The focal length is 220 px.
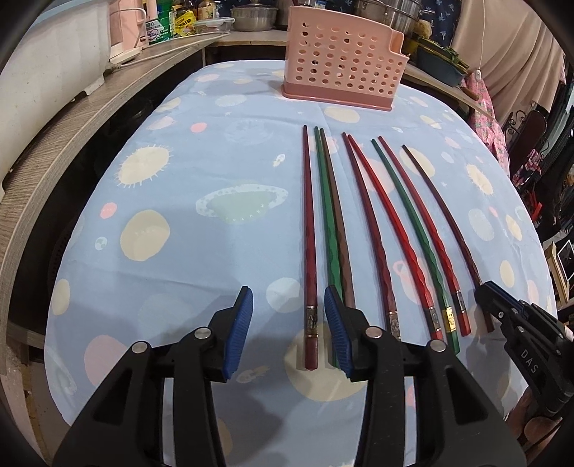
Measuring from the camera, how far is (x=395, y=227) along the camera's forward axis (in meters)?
0.173

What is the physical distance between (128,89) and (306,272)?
1.002 ft

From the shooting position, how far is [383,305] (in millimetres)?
139

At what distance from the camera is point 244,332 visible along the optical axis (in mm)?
96

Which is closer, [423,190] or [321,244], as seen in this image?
[321,244]

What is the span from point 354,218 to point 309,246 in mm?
48

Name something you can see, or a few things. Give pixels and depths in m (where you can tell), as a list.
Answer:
- wooden counter (64, 136)
- pink perforated basket (341, 60): 0.232 m
- blue planet-print tablecloth (187, 200): 0.171 m
- white tub (43, 60)

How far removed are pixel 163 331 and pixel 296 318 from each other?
88 millimetres

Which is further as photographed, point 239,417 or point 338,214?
point 338,214

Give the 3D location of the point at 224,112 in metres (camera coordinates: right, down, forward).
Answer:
(-0.082, -0.156, 0.249)

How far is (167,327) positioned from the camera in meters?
0.118

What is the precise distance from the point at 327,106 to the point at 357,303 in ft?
0.882

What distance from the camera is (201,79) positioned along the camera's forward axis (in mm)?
321

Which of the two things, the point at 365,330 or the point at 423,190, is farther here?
the point at 423,190

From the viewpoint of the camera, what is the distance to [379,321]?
0.133 meters

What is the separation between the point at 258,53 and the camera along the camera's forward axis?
19.82 inches

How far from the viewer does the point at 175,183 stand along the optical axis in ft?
0.590

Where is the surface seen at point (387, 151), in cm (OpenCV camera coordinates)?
(11.9, -9.6, 23.1)
